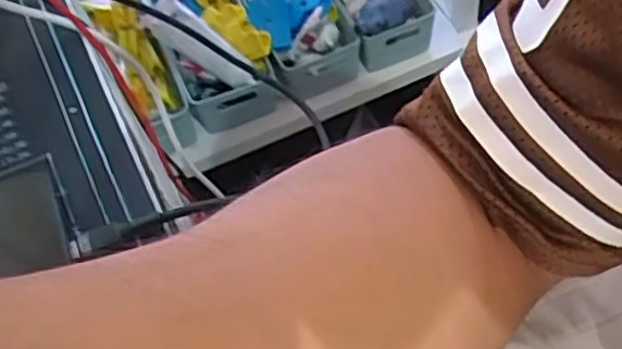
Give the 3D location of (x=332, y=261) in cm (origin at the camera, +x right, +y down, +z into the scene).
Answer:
(0.7, 2.6, 21.1)

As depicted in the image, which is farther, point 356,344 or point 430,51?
point 430,51

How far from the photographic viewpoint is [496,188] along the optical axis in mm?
254

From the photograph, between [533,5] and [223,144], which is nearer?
[533,5]

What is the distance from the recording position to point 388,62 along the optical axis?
0.90 m

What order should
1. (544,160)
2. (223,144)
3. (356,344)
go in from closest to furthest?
1. (356,344)
2. (544,160)
3. (223,144)

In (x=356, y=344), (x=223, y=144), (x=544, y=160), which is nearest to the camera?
(x=356, y=344)

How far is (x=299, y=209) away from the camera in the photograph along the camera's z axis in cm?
22.3

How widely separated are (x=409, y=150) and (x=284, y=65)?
619 millimetres

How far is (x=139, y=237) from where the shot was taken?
0.28 m

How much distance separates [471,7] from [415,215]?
0.76 m

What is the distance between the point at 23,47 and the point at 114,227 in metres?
0.10

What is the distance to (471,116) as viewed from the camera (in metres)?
0.25

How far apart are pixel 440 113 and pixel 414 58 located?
670 millimetres

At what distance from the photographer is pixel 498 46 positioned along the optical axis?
24.9cm

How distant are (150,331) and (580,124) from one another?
0.14 metres

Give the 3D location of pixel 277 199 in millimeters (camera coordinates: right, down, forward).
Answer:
(-10, 8, 225)

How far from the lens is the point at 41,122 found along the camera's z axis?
1.015 ft

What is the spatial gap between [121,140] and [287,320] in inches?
5.42

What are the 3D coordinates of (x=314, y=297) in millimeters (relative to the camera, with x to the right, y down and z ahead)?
(1, 35, 203)

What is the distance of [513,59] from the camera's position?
9.41 inches

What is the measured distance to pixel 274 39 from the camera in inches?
33.01
